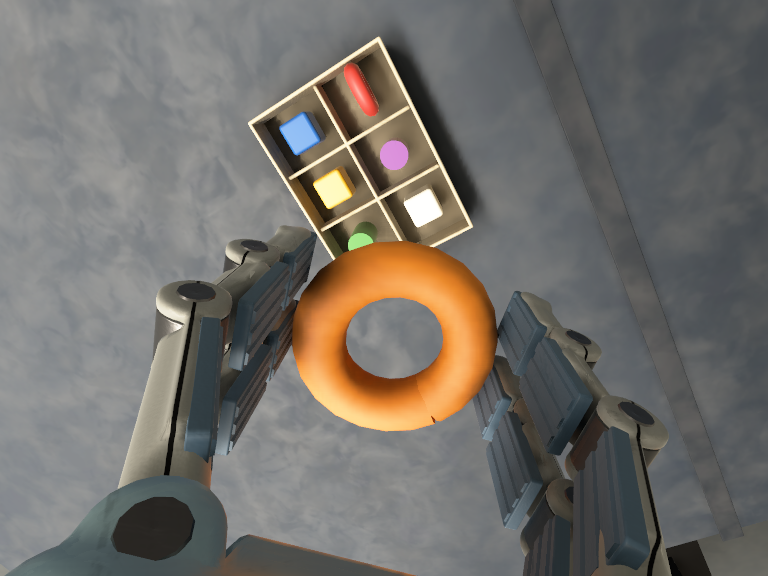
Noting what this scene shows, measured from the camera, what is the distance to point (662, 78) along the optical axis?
1.095ft

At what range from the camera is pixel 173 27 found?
0.341 m

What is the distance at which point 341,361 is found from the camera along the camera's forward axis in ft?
0.506

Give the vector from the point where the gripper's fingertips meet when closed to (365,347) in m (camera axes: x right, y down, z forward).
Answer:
(-0.024, 0.044, 0.296)

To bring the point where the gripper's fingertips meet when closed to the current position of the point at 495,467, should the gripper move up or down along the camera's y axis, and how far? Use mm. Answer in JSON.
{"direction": "down", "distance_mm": 37}

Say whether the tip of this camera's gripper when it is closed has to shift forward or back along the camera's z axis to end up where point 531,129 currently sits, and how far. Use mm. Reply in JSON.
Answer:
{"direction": "forward", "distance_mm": 206}

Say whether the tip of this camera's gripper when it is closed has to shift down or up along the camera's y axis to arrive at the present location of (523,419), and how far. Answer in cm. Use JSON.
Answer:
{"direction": "down", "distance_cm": 2.4}

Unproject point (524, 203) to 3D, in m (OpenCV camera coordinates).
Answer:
(0.124, -0.074, 0.377)

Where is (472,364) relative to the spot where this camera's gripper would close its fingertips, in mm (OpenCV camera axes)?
(26, 9, 2)

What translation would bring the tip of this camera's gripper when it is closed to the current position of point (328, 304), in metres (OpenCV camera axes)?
(-0.023, -0.012, -0.005)

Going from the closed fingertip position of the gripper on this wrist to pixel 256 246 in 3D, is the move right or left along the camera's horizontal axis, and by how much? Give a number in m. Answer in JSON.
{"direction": "left", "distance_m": 0.041}

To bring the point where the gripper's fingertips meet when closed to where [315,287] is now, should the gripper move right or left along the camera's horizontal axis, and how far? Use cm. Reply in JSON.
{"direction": "left", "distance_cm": 2.8}

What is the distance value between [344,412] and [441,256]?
0.067 metres

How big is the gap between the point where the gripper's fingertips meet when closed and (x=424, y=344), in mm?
295

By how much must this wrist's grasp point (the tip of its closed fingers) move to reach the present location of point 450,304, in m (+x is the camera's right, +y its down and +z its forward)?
(0.018, -0.012, -0.005)

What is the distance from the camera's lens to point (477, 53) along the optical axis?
33.5 cm

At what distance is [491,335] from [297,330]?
0.222 feet

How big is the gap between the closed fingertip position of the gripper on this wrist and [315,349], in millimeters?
29

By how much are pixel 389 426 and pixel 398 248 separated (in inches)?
2.67

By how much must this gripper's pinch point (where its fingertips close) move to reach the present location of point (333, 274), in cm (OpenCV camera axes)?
(-2.1, -2.2, -0.6)
